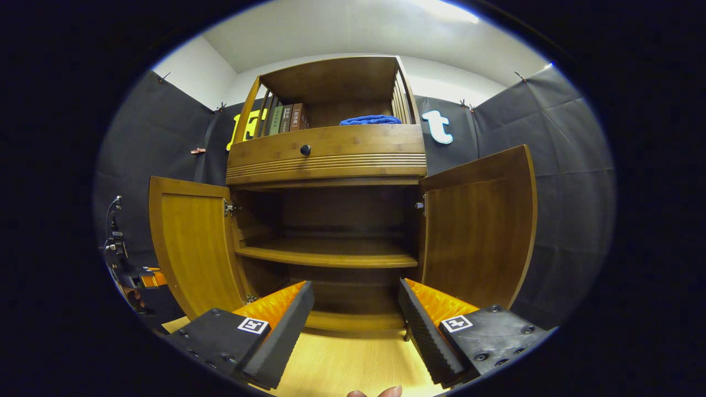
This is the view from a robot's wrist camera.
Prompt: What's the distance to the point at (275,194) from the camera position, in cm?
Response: It's about 73.0 cm away.

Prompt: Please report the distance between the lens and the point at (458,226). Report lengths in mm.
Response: The camera is 243 mm from the point at (458,226).

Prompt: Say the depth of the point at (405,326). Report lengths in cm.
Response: 42.6 cm from the camera.

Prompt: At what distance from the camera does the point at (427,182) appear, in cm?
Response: Roughly 35.4 cm.

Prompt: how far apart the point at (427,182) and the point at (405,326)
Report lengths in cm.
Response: That's roughly 51.1 cm.

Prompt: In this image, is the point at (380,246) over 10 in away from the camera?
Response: Yes.

